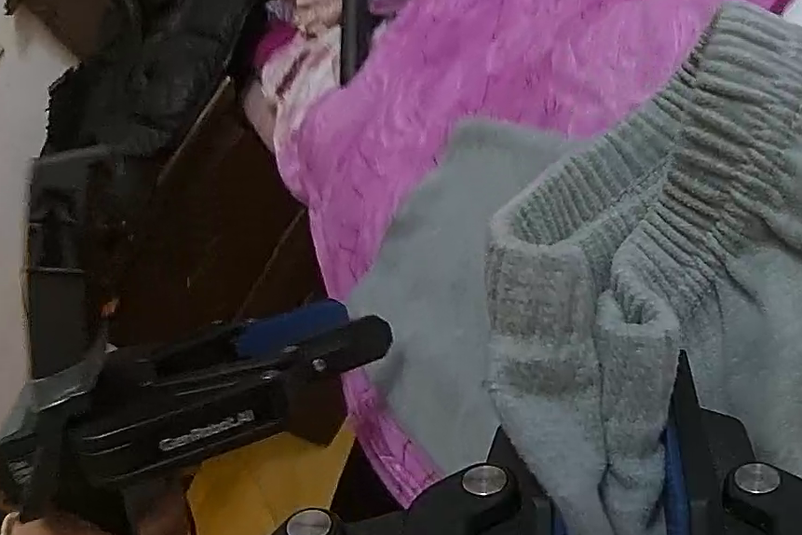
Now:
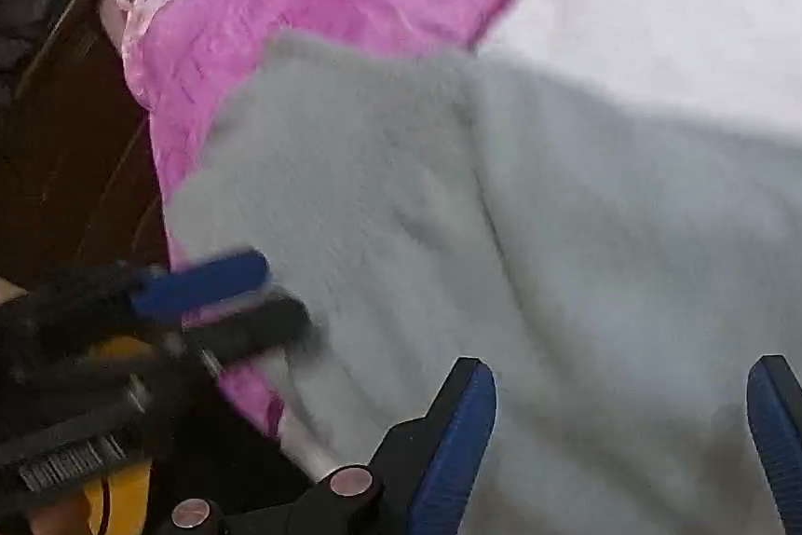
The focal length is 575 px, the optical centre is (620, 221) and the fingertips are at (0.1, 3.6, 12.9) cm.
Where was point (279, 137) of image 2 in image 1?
[473, 235]
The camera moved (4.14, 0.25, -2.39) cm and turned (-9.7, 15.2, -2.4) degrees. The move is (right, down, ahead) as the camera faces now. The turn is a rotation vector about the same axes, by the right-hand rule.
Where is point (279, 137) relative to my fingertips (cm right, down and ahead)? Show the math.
Match in image 1: (473, 235)
Lens distortion: too large to triangulate
Estimated depth ≈ 24.7 cm
Right of the camera ≈ -16.9 cm
Down from the camera ≈ -4.2 cm
From the fingertips = (right, down, depth) - fingertips = (-16.9, -4.2, 24.7) - (0.1, 3.6, 12.9) = (-17.0, -7.8, 11.8) cm
If I closed now, would that point be between the fingertips? no
